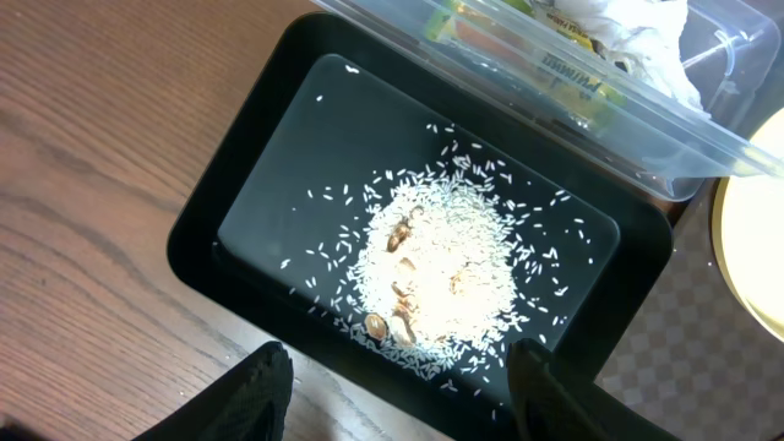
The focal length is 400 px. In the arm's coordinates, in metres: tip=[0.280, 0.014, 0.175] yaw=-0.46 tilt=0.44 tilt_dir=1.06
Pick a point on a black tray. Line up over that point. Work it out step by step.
Black tray: pixel (254, 190)
Where the gripper would land: (387, 265)
Gap right in the picture ≈ -0.093 m
Gap up in the picture ≈ 0.051 m
Picture right, in the arm's axes = (cos(yaw), sin(yaw)) = (cos(-0.46), sin(-0.46)) = (0.896, -0.444)
Picture up, in the arm's axes = (-sin(yaw), cos(yaw)) = (0.444, 0.896)
Move = gap right × picture right + gap up × picture up = -0.093 × (0.896, -0.444) + 0.051 × (0.444, 0.896) = (-0.061, 0.087) m
Target = tip + move = (0.280, 0.014) + (-0.061, 0.087) = (0.219, 0.101) m
Length of the move = √((-0.061)² + 0.087²) = 0.106 m
Lined up before the move (within 0.02 m)? 0.106 ≥ 0.02, so no
